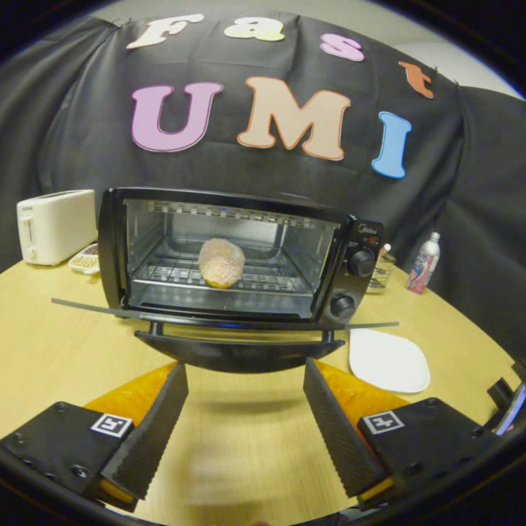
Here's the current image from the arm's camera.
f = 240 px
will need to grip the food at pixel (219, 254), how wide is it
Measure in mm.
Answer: Roughly 55 millimetres.
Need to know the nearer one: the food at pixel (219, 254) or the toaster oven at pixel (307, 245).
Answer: The food.
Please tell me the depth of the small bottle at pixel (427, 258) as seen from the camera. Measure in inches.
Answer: Roughly 19 inches.
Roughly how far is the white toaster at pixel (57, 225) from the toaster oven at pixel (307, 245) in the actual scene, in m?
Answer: Roughly 0.49 metres.
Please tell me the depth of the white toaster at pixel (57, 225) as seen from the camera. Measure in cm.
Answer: Roughly 37 centimetres.
